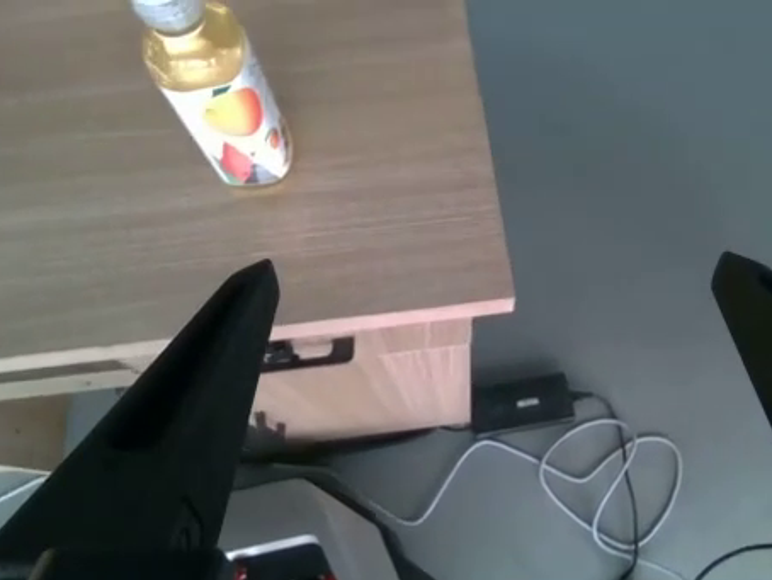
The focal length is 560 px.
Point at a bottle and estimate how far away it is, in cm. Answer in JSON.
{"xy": [206, 73], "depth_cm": 35.8}
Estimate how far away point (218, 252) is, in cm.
45.7
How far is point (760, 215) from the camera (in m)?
1.302
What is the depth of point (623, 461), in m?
1.090
